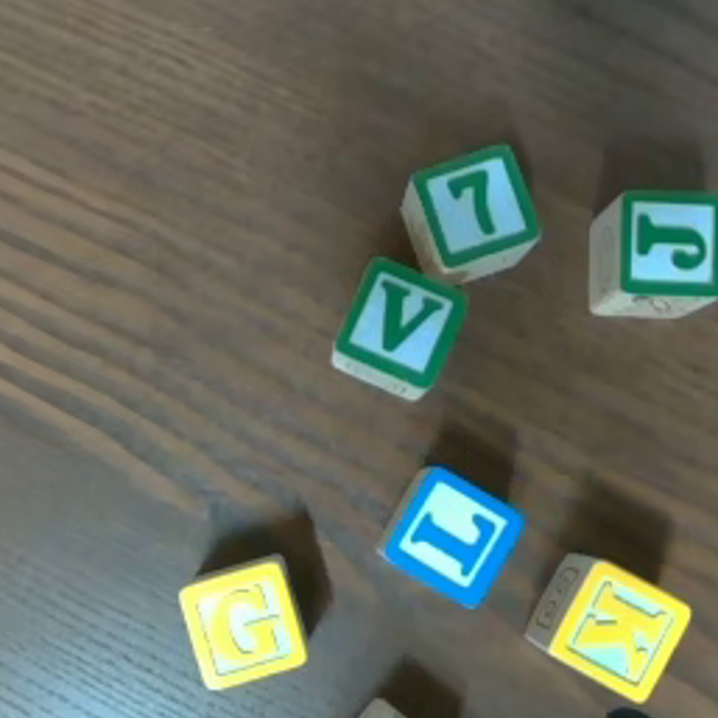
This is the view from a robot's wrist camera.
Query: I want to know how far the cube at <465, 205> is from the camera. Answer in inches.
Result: 10.2 inches
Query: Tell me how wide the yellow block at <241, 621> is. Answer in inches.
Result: 1.2 inches
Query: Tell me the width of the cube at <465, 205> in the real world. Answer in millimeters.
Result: 35 millimeters
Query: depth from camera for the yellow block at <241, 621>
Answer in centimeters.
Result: 25.5 centimeters
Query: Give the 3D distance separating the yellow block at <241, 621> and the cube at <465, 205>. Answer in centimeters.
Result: 13.4 centimeters
